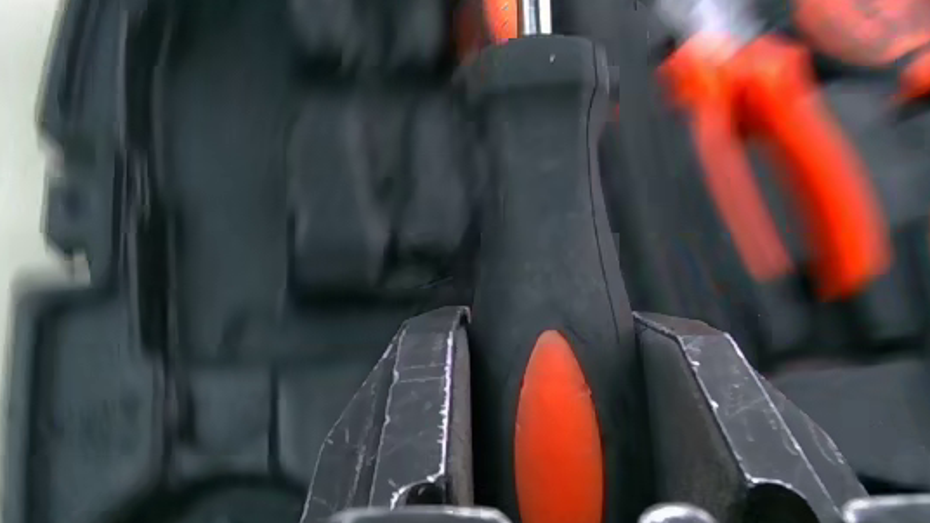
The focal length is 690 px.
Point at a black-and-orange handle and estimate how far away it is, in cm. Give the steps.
Location: (552, 334)
Opposite edges: (474, 300), (623, 285)
Size in pixels = sqrt((623 - 474)^2 + (300 - 285)^2) = 150 px
Physical size: about 1.9 cm
Distance from the camera = focal length * physical size / size in pixels = 690 * 1.9 / 150 = 8.7 cm
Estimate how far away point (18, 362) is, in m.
0.129
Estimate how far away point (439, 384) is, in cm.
7.3
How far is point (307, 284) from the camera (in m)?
0.165
